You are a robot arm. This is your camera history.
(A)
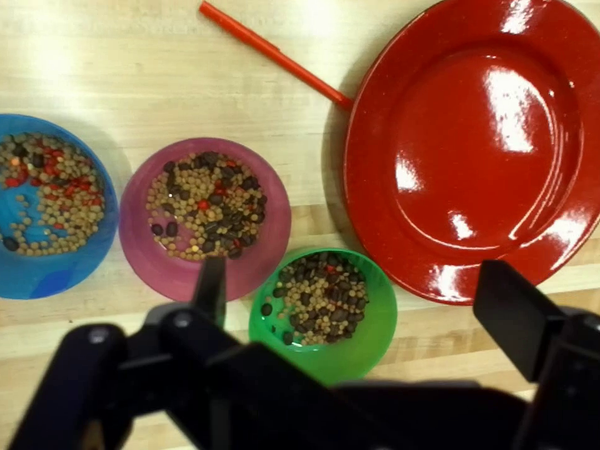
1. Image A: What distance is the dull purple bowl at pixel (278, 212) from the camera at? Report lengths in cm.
34 centimeters.
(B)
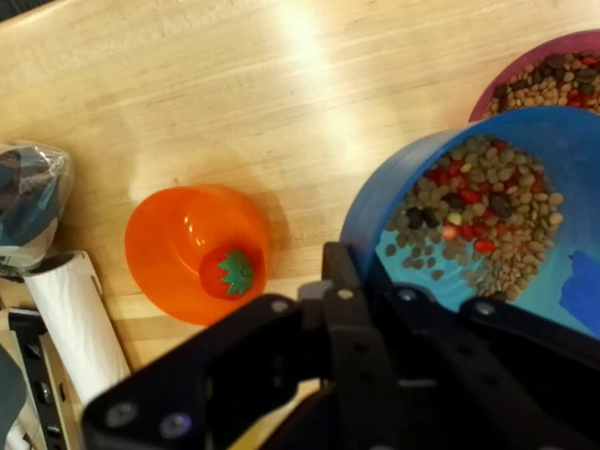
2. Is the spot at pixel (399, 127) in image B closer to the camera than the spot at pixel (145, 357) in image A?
No.
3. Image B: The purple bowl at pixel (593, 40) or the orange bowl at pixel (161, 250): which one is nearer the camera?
The purple bowl.
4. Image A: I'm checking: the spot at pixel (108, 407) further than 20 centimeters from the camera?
No.
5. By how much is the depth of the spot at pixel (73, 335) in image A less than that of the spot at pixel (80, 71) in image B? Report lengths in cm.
26 centimeters.
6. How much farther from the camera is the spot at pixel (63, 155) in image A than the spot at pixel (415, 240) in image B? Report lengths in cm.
9 centimeters.
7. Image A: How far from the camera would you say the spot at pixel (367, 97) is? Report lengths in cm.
34 centimeters.
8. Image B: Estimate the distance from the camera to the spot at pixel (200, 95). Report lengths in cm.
35 centimeters.
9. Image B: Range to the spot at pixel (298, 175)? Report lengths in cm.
36 centimeters.
